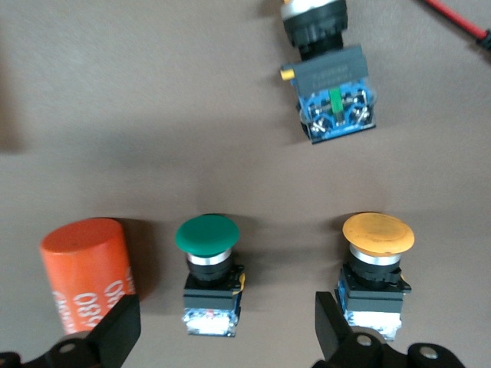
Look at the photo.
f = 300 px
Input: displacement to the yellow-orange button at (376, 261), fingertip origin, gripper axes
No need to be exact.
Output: Estimate: 83 millimetres to the right, 20 millimetres up and 5 millimetres forward.
